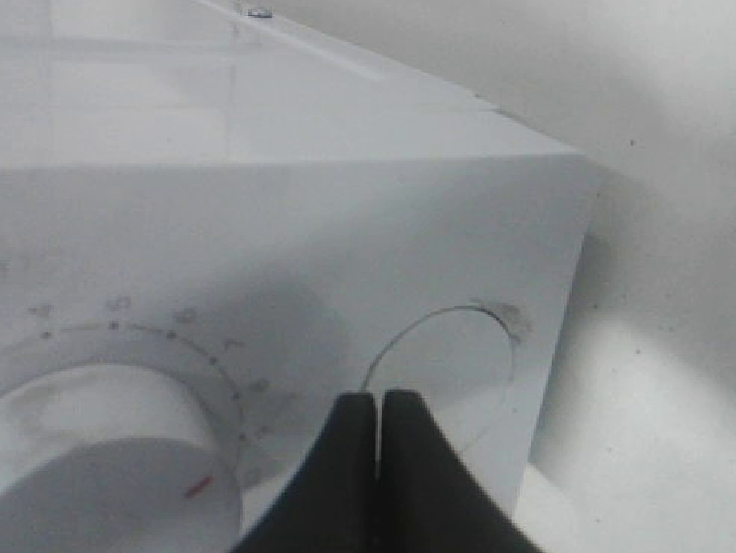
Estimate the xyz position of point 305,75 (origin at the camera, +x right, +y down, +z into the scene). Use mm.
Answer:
(-15, -47, 172)

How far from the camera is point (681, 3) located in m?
0.14

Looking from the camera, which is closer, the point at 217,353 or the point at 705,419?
the point at 217,353

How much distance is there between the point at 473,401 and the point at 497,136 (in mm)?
51

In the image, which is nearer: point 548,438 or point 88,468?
point 88,468

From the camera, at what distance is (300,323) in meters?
0.12

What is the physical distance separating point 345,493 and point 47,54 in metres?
0.11

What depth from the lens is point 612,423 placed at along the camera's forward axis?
0.17 metres

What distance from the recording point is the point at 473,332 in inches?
5.46

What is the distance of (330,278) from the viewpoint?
0.12 meters

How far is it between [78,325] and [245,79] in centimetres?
7.5

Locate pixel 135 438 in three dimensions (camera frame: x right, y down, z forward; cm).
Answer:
(-2.9, 2.0, 9.4)

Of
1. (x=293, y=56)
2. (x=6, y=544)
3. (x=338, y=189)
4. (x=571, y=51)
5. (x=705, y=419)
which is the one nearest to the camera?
(x=6, y=544)

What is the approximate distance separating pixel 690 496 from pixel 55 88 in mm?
141

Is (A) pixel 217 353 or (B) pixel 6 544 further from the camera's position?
(A) pixel 217 353

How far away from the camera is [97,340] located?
0.338 ft

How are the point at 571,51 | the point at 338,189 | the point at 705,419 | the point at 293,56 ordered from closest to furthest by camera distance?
the point at 338,189
the point at 705,419
the point at 571,51
the point at 293,56

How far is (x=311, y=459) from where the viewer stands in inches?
3.74

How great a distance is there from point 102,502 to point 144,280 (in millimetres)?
29

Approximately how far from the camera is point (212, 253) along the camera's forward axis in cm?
10.6

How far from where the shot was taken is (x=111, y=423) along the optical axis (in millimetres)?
95

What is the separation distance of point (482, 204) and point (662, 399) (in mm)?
61

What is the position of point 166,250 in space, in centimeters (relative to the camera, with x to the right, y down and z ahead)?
(-2.8, -0.4, 10.3)
